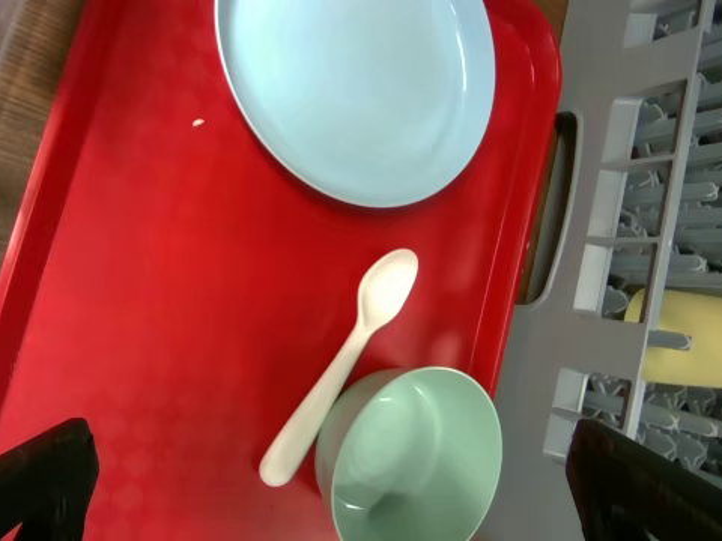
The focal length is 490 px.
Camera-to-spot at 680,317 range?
About 35.7 centimeters.
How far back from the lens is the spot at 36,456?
About 7.5 centimeters.
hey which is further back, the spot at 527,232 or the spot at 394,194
The spot at 527,232.
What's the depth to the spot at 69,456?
About 8.3 centimeters.
